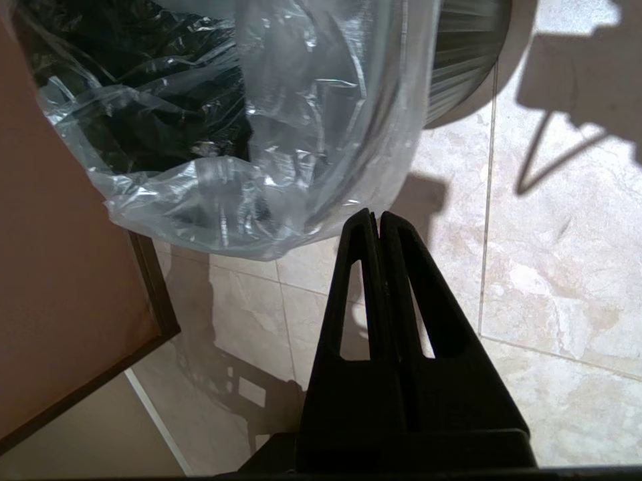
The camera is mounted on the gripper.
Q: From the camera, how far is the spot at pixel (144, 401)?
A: Estimated at 118 cm.
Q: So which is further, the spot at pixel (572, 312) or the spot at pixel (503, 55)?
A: The spot at pixel (572, 312).
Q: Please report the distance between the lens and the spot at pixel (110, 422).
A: 114 cm, roughly.
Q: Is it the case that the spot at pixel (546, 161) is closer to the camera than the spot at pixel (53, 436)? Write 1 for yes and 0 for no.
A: 1
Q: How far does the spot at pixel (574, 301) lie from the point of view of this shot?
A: It's roughly 42 cm from the lens.
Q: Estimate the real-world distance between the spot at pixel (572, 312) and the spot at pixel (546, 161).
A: Around 16 cm.
